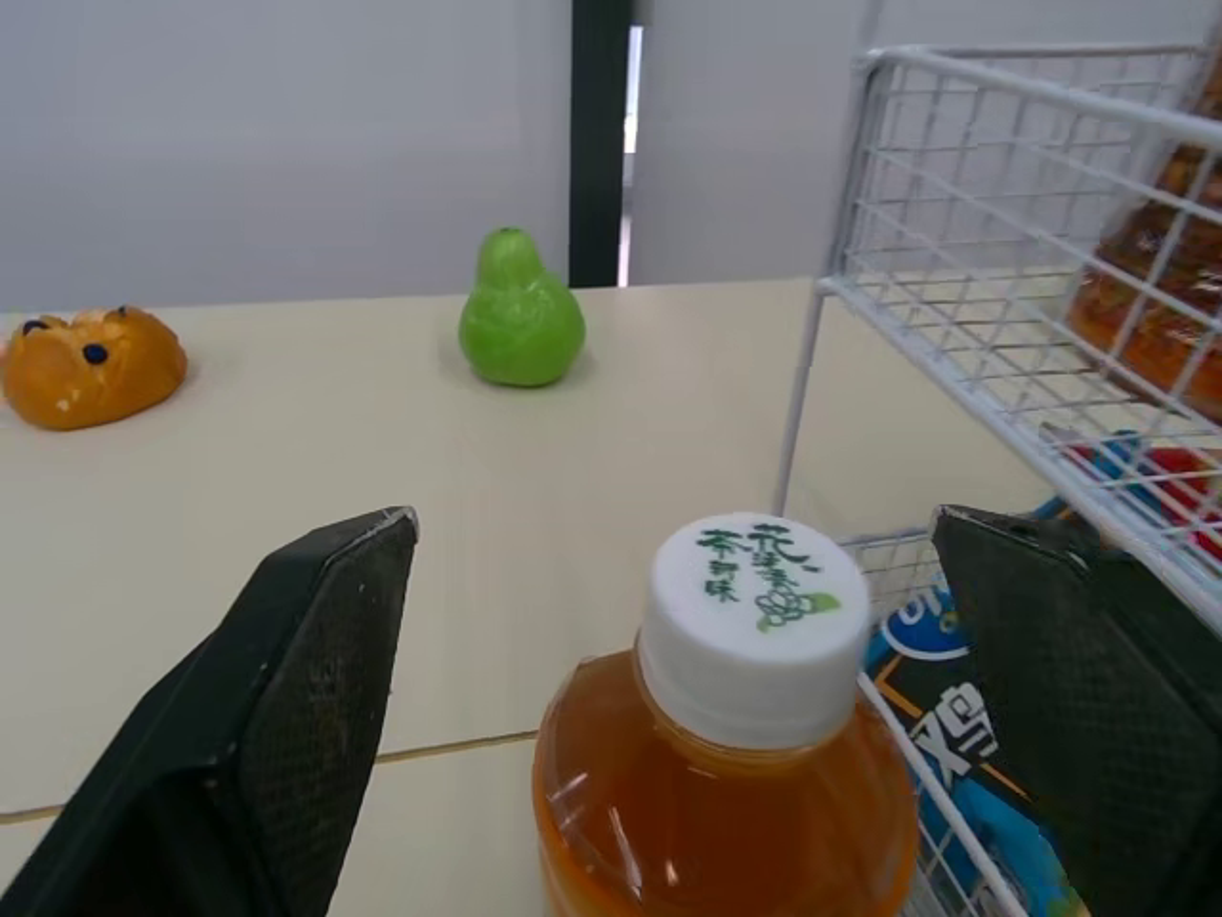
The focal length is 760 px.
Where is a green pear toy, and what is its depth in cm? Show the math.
Pixel: (520, 325)
Endpoints: (507, 384), (540, 263)
Apparent span = sqrt((540 - 507)^2 + (384 - 263)^2) = 125 px
Real span ≈ 7.2 cm
Depth = focal length * real span / apparent span = 760 * 7.2 / 125 = 43.8 cm
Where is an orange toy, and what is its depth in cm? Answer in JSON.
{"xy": [104, 367], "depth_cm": 38.8}
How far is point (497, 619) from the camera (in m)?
0.29
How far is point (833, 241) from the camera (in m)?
0.19
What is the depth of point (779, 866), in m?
0.10
